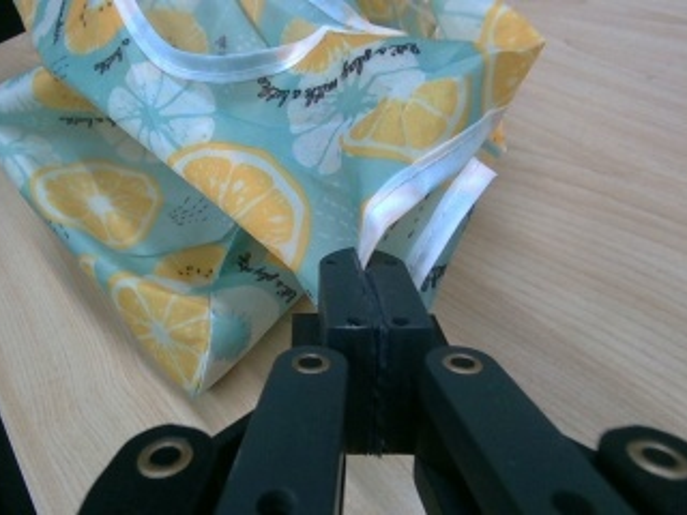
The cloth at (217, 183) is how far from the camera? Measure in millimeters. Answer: 153 millimeters
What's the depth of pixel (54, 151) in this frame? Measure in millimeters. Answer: 197 millimeters
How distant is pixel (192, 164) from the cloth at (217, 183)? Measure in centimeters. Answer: 1.3 centimeters
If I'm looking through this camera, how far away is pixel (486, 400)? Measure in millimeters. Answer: 64 millimeters
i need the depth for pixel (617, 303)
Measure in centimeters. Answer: 17.8 centimeters
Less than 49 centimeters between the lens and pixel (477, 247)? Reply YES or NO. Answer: YES
